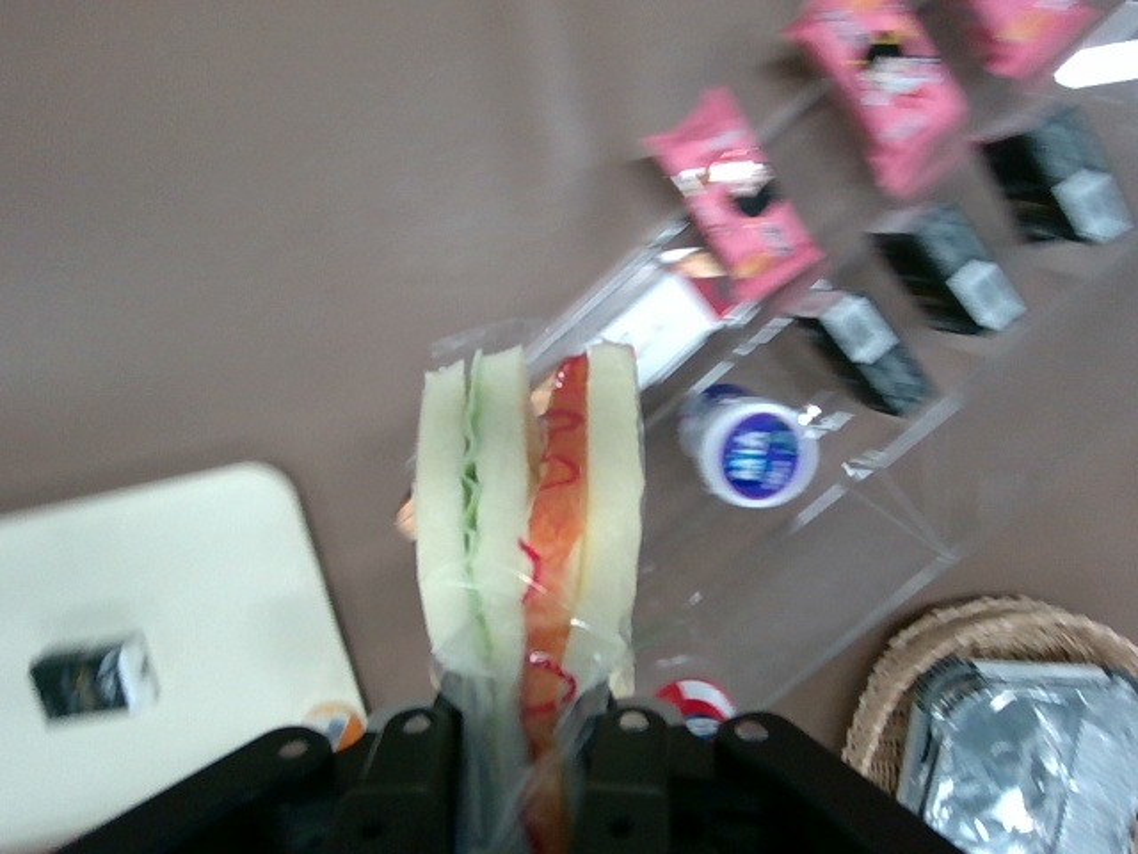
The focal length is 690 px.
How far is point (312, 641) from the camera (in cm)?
54.0
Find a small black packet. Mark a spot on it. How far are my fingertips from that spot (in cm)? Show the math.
Where the fingertips would meet: pixel (533, 663), depth ≈ 15.5 cm
Small black packet: pixel (930, 244), depth ≈ 34.9 cm
Ahead = object depth - fingertip depth = 34.9 - 15.5 = 19.4 cm
Right of the fingertips ≈ 19.1 cm
Down from the fingertips ≈ -14.7 cm
Distance = √(ahead² + right² + down²) = √(19.4² + 19.1² + (-14.7)²) = 30.9 cm
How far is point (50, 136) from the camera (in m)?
0.47
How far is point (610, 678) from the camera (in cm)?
12.6
